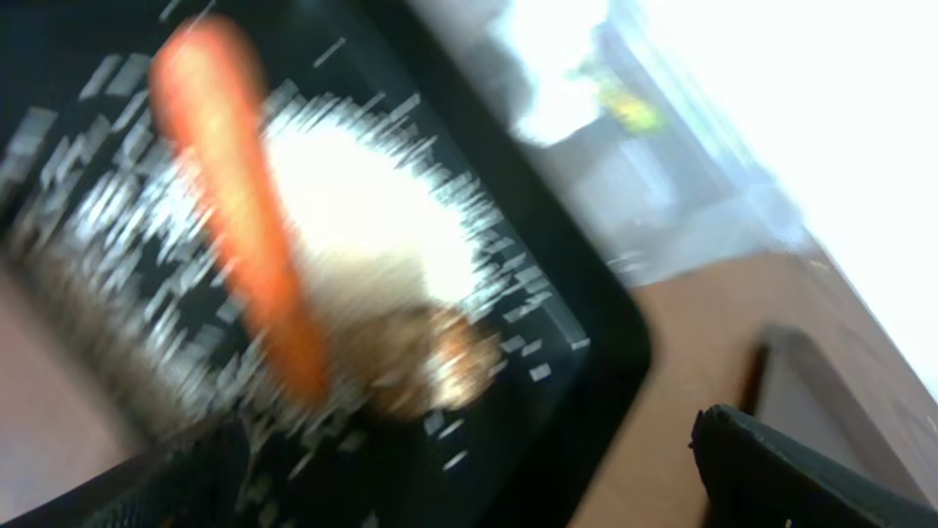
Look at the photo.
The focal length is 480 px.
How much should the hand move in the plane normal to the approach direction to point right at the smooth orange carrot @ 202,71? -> left 8.9 cm / up 6.1 cm
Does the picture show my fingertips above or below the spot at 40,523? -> above
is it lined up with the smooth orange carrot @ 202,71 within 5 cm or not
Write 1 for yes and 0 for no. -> 0
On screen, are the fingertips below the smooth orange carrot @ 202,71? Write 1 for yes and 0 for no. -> 1
